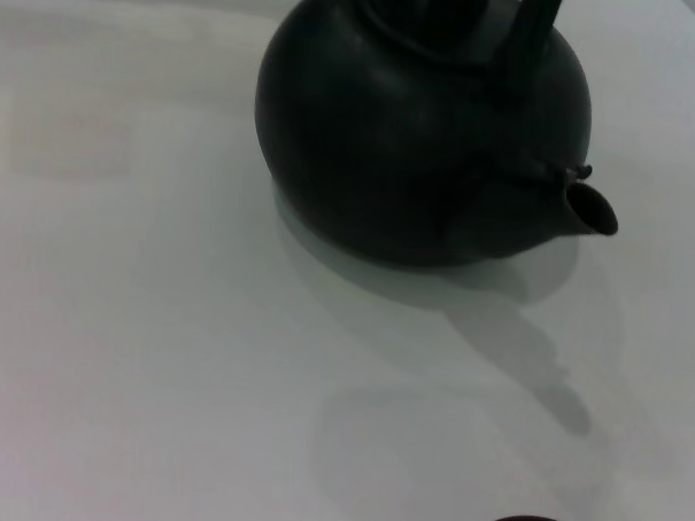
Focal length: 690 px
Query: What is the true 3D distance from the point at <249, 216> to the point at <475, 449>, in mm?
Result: around 128 mm
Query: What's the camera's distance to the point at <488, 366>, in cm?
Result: around 25.7 cm
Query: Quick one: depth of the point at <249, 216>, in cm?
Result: around 28.7 cm
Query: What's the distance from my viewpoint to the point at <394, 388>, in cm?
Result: around 24.2 cm
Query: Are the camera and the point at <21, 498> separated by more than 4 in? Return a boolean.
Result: true
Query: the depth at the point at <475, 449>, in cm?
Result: around 23.1 cm
